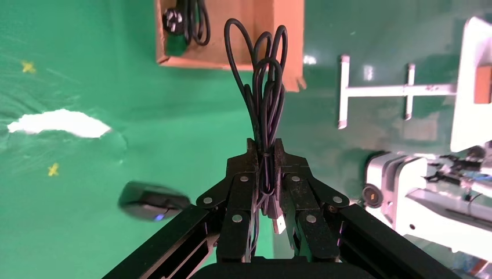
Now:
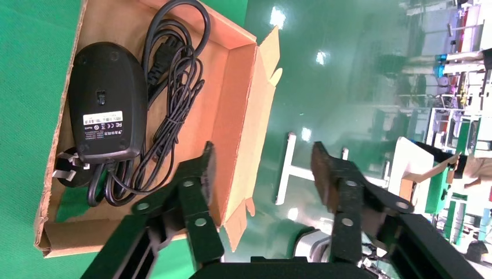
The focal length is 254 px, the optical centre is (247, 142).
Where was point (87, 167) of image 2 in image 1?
[180, 20]
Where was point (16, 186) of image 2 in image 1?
[146, 39]
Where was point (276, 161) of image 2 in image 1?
[332, 87]
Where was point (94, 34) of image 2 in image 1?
out of view
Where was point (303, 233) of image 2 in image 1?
[373, 156]
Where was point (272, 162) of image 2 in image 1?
[327, 89]
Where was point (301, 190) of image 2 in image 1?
[365, 115]
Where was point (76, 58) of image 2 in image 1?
out of view
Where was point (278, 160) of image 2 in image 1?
[334, 86]
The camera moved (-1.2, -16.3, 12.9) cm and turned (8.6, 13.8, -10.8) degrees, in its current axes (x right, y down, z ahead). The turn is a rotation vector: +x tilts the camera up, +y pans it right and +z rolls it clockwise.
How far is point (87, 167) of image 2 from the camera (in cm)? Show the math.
In image 1: (180, 20)
Lens distortion: small
Corrected for the turn = (180, 20) rotated by (-8.6, -13.8, 10.8) degrees = (138, 40)
Disparity in y = 40 − 167 = -127 px
Pixels from centre = 40 − 142 = -102 px
Depth = (focal length × move down − pixels from centre × move ahead) / disparity = (254 × (-16.3) − (-102) × 12.9) / (-127) = (-4140.2 − (-1315.8)) / (-127) = -2824.4 / (-127) = 22.2 cm
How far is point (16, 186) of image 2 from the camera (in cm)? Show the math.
In image 1: (146, 39)
Lens distortion: small
Corrected for the turn = (146, 39) rotated by (-8.6, -13.8, 10.8) degrees = (95, 48)
Disparity in y = 48 − 186 = -138 px
Pixels from centre = 48 − 142 = -94 px
Depth = (focal length × move down − pixels from centre × move ahead) / disparity = (254 × (-16.3) − (-94) × 12.9) / (-138) = (-4140.2 − (-1212.6)) / (-138) = -2927.6 / (-138) = 21.2 cm
